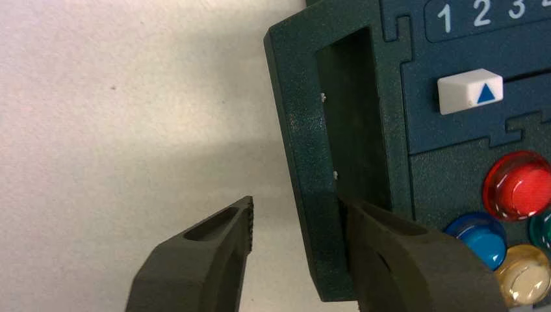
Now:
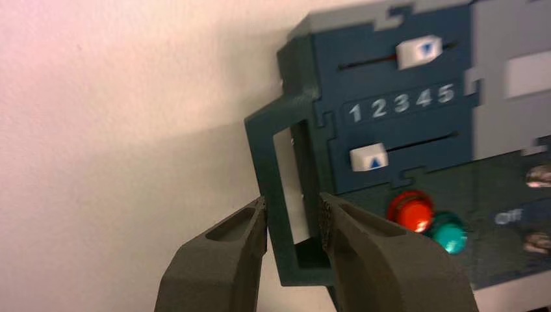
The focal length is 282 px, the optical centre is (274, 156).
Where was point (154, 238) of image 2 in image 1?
out of view
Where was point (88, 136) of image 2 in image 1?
[94, 192]
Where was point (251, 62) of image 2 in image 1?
hidden
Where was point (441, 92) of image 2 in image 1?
out of view
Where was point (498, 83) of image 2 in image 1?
out of view
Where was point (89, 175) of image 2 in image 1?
[85, 240]
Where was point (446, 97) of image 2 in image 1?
out of view
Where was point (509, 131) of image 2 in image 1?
out of view
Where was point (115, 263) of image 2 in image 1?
out of view
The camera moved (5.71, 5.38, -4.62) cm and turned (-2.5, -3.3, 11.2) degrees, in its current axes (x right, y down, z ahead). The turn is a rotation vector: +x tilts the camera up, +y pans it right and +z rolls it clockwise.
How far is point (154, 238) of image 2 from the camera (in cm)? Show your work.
Match in image 1: out of view, so can't triangulate
Depth: about 26.4 cm
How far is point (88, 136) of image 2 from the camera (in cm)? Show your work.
Match in image 1: (94, 192)
Lens distortion: small
With the camera's turn undone = (94, 192) rotated by (2.5, 3.3, -11.2) degrees = (126, 210)
Shift in y = 210 - 136 = 74 px
Pixels from centre = 210 - 156 = 54 px
Depth = (focal length * move down - pixels from centre * move ahead) / shift = (282 * 5.38 - 54 * (-4.62)) / 74 = (1517.16 - (-249.48)) / 74 = 1766.64 / 74 = 23.9 cm
